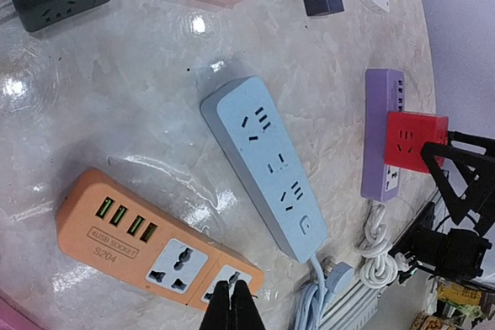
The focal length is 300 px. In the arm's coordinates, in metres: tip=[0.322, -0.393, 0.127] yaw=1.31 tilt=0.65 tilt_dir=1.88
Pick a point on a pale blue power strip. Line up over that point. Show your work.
Pale blue power strip: pixel (241, 114)
Where the gripper would land: (149, 217)
Gap right in the picture ≈ 0.067 m
Gap up in the picture ≈ 0.057 m
Picture right, in the arm's axes = (cos(yaw), sin(yaw)) = (cos(1.31), sin(1.31)) = (0.258, 0.966)
Picture up, in the arm's axes = (-sin(yaw), cos(yaw)) = (-0.966, 0.258)
Move = gap right · picture right + gap up · picture up = 0.067 · (0.258, 0.966) + 0.057 · (-0.966, 0.258) = (-0.038, 0.079) m
Goal = tip + move = (0.322, -0.393) + (-0.038, 0.079) = (0.284, -0.314) m
Distance to move = √((-0.038)² + 0.079²) = 0.088 m
Lined up to begin with (within 0.02 m)? 0.088 ≥ 0.02, so no
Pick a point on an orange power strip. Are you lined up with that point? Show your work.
Orange power strip: pixel (110, 228)
Where the gripper would land: (149, 217)
Gap right in the picture ≈ -0.024 m
Gap up in the picture ≈ -0.002 m
Picture right, in the arm's axes = (cos(yaw), sin(yaw)) = (cos(1.31), sin(1.31)) = (0.258, 0.966)
Picture up, in the arm's axes = (-sin(yaw), cos(yaw)) = (-0.966, 0.258)
Move = gap right · picture right + gap up · picture up = -0.024 · (0.258, 0.966) + (-0.002) · (-0.966, 0.258) = (-0.004, -0.024) m
Goal = tip + move = (0.322, -0.393) + (-0.004, -0.024) = (0.318, -0.417) m
Distance to move = √((-0.004)² + (-0.024)²) = 0.024 m
Lined up (within 0.02 m)? 0.024 ≥ 0.02, so no
